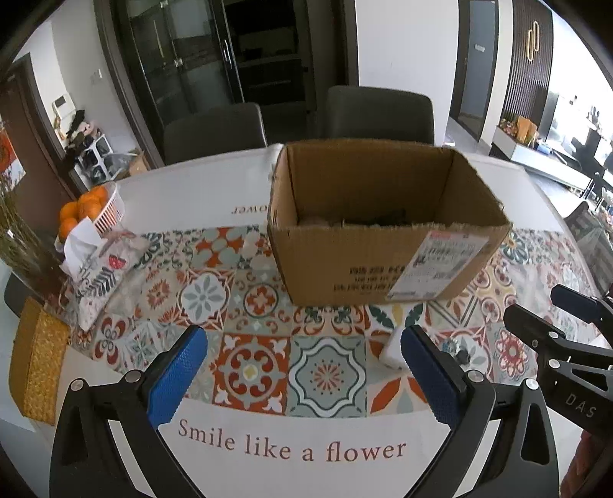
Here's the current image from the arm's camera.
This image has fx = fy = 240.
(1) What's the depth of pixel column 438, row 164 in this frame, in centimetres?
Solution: 26.4cm
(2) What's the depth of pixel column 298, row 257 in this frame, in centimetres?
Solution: 21.1cm
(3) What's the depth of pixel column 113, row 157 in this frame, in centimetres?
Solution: 124.1cm
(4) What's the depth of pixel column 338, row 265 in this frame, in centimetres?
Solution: 21.7cm
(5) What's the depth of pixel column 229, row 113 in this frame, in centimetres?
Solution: 56.8cm
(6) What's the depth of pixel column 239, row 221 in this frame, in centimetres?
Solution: 41.8cm
